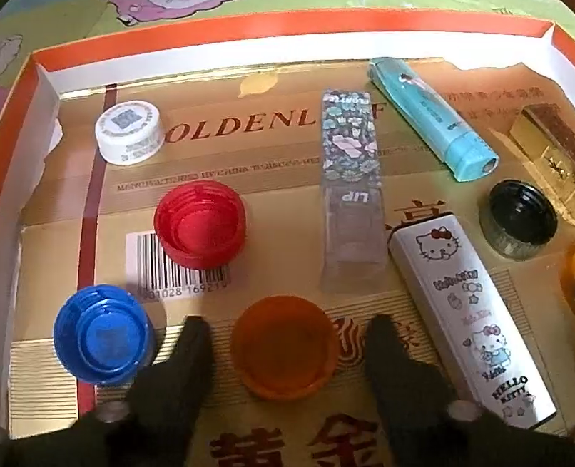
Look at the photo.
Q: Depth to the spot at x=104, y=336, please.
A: 12.6 cm
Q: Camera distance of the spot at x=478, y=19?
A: 20.6 cm
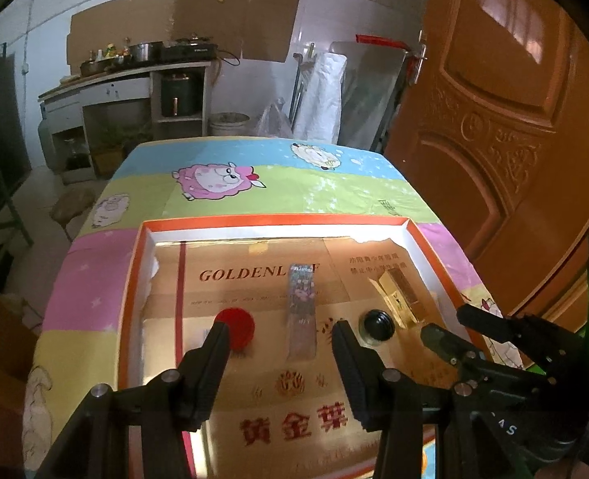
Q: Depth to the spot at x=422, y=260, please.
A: 26.4 cm
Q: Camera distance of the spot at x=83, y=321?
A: 15.0 cm
